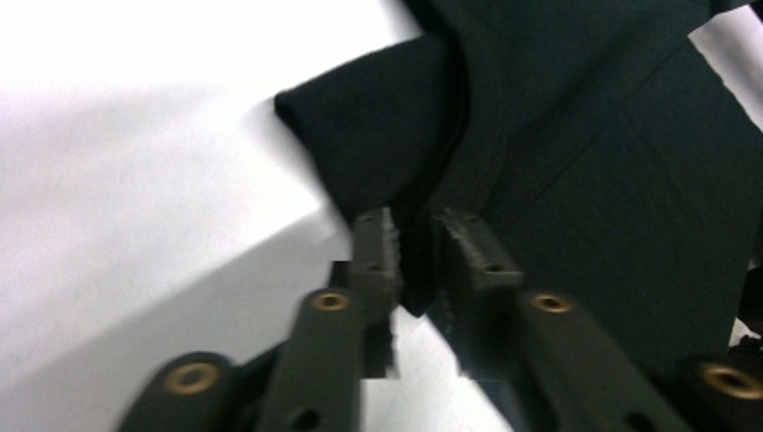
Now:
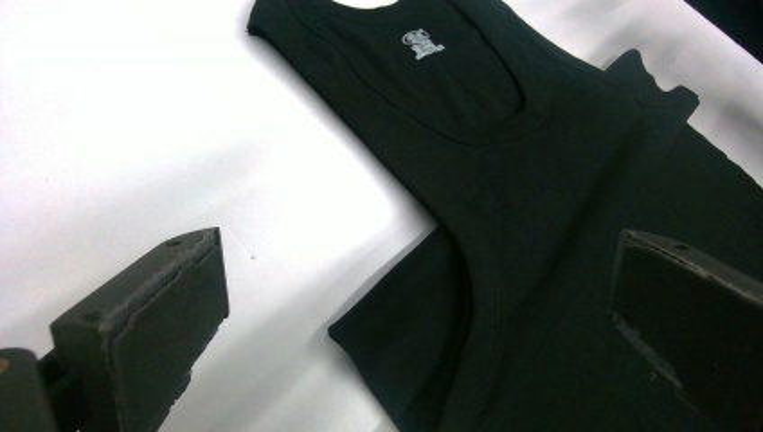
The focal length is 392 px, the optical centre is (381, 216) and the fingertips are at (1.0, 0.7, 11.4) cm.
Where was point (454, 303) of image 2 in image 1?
[444, 115]
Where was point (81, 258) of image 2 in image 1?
out of view
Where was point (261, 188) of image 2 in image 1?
out of view
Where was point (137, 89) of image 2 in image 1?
out of view
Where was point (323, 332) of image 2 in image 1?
[266, 108]
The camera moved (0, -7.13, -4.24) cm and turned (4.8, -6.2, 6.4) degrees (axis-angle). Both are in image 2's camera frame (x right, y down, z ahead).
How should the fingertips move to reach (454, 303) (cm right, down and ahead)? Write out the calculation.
Match in image 1: (444, 115)
Lens distortion: small
Corrected for the turn = (444, 115) rotated by (-4.8, 6.2, -6.4) degrees = (477, 139)
Disparity in y = 139 − 303 = -164 px
Pixels from centre = 139 − 216 = -77 px
Depth = (focal length × move down − pixels from centre × move ahead) ÷ disparity = (392 × (-7.13) − (-77) × (-4.24)) ÷ (-164) = (-2794.96 − 326.48) ÷ (-164) = -3121.44 ÷ (-164) = 19.0 cm
Right of the camera = (x − centre x) × depth ÷ focal length = (454 − 381) × 19.0 ÷ 392 = 3.5 cm
Down from the camera = (y − centre y) × depth ÷ focal length = (303 − 216) × 19.0 ÷ 392 = 4.2 cm
Offset = (right, down, depth) − fingertips = (3.5, 4.2, 19.0) − (1.0, 0.7, 11.4) = (2.5, 3.5, 7.6) cm
Between the fingers? no
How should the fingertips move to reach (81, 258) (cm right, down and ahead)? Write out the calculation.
Match in image 1: out of view, so can't triangulate
Depth ≈ 15.2 cm
Right of the camera ≈ -11.8 cm
Down from the camera ≈ 1.6 cm
Offset = (right, down, depth) − fingertips = (-11.8, 1.6, 15.2) − (1.0, 0.7, 11.4) = (-12.8, 0.9, 3.8) cm
Between the fingers? no
